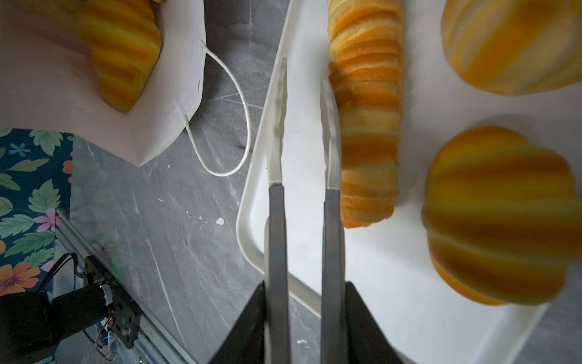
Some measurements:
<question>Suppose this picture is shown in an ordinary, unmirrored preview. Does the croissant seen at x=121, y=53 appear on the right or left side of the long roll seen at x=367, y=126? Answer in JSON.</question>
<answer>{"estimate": "left"}</answer>
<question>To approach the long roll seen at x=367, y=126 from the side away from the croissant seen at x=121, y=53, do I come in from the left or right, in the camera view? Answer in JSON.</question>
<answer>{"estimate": "right"}</answer>
